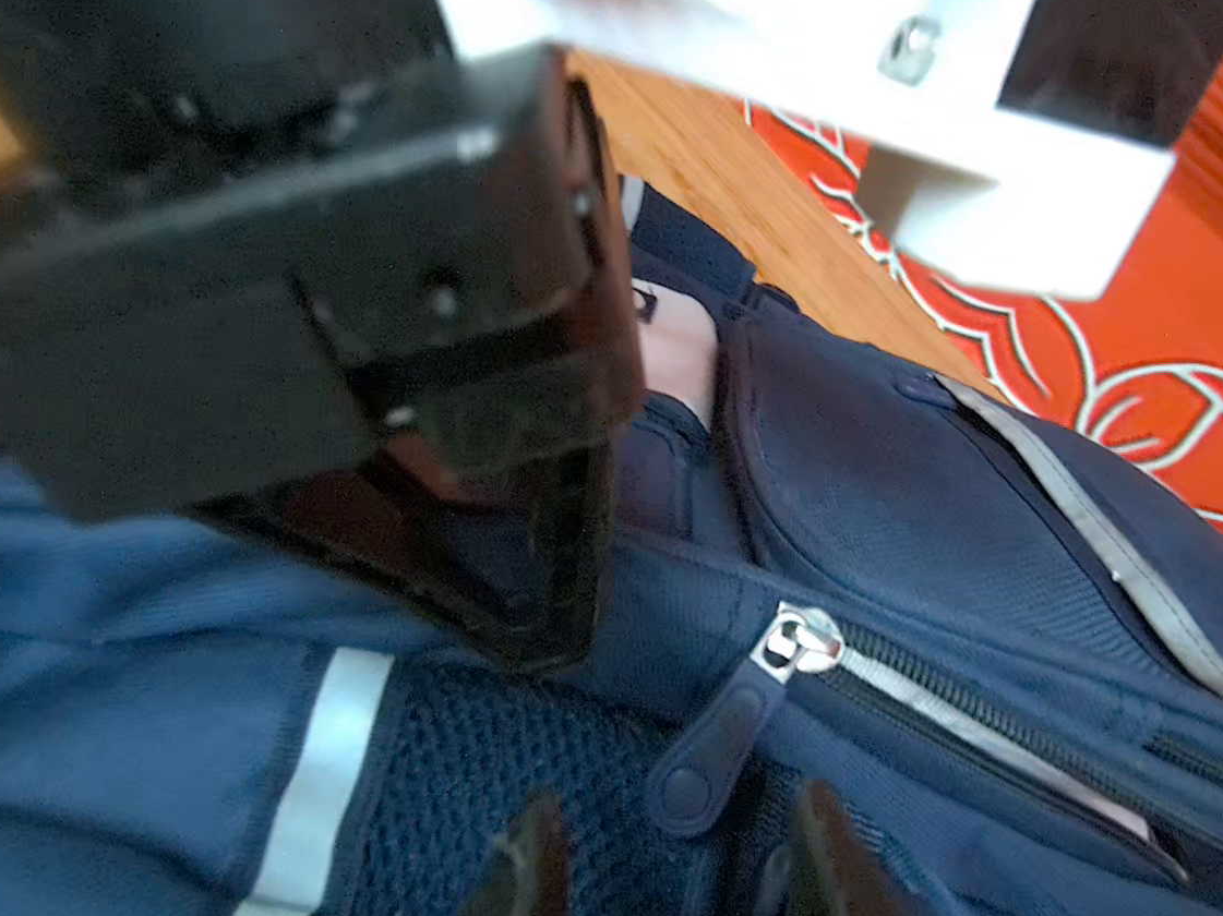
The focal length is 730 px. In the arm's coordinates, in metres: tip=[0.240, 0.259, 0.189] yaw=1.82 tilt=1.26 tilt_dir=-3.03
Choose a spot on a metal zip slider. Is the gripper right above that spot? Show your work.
Metal zip slider: pixel (691, 782)
Where the gripper would land: (577, 882)
Gap right in the picture ≈ 0.015 m
Gap up in the picture ≈ 0.014 m
Picture right, in the arm's axes = (cos(yaw), sin(yaw)) = (cos(1.82), sin(1.82)) = (-0.247, 0.969)
Picture up, in the arm's axes = (-sin(yaw), cos(yaw)) = (-0.969, -0.247)
Move = gap right · picture right + gap up · picture up = 0.015 · (-0.247, 0.969) + 0.014 · (-0.969, -0.247) = (-0.017, 0.011) m
Goal = tip + move = (0.240, 0.259) + (-0.017, 0.011) = (0.223, 0.270) m
Length of the move = √((-0.017)² + 0.011²) = 0.02025 m
Lined up (within 0.02 m)? 0.02025 ≥ 0.02, so no
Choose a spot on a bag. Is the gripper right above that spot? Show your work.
Bag: pixel (86, 795)
Where the gripper would land: (577, 882)
Gap right in the picture ≈ -0.073 m
Gap up in the picture ≈ 0.008 m
Picture right, in the arm's axes = (cos(yaw), sin(yaw)) = (cos(1.82), sin(1.82)) = (-0.247, 0.969)
Picture up, in the arm's axes = (-sin(yaw), cos(yaw)) = (-0.969, -0.247)
Move = gap right · picture right + gap up · picture up = -0.073 · (-0.247, 0.969) + 0.008 · (-0.969, -0.247) = (0.010, -0.073) m
Goal = tip + move = (0.240, 0.259) + (0.010, -0.073) = (0.250, 0.186) m
Length of the move = √(0.010² + (-0.073)²) = 0.074 m
Lined up (within 0.02 m)? 0.074 ≥ 0.02, so no
